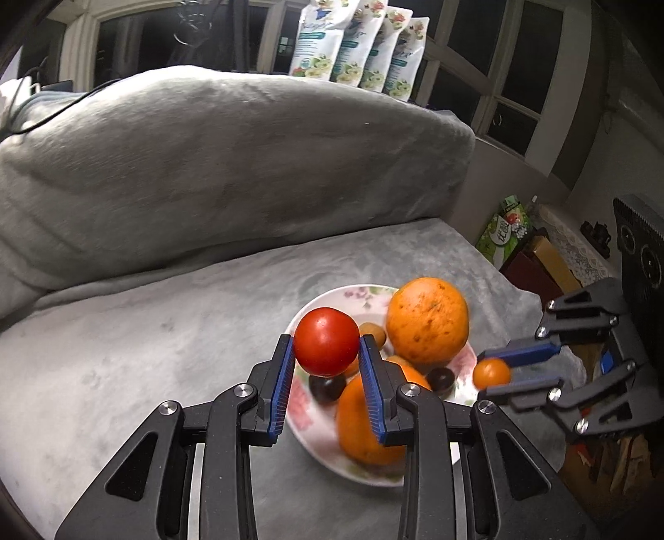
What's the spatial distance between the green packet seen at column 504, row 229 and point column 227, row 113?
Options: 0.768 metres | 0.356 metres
0.768 metres

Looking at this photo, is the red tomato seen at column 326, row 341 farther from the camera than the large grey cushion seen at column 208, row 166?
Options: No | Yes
No

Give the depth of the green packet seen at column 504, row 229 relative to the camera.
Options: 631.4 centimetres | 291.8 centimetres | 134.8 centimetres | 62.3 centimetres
62.3 centimetres

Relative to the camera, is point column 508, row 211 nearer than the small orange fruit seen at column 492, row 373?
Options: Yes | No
No

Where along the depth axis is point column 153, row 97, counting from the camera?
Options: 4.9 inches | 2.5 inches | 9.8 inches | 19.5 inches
4.9 inches

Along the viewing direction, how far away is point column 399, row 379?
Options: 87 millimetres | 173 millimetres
87 millimetres

